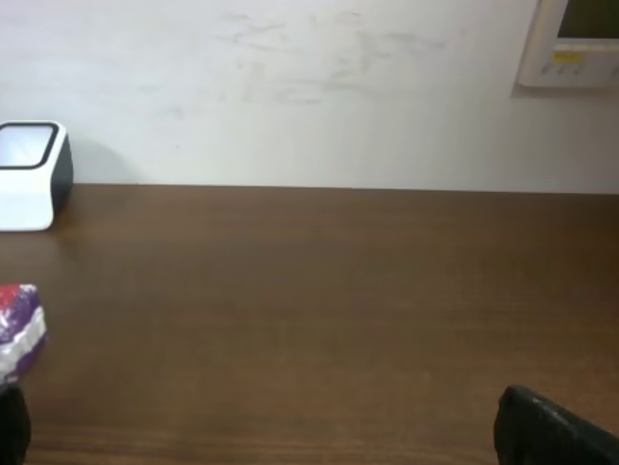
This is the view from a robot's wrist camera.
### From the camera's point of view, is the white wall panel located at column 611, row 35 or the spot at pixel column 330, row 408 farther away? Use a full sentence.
Between the spot at pixel column 330, row 408 and the white wall panel located at column 611, row 35, the object deeper in the scene is the white wall panel located at column 611, row 35.

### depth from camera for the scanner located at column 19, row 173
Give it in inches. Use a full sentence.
The scanner located at column 19, row 173 has a depth from the camera of 17.9 inches.

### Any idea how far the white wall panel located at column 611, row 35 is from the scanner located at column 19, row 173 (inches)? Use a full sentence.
Between the white wall panel located at column 611, row 35 and the scanner located at column 19, row 173, the distance is 27.4 inches.

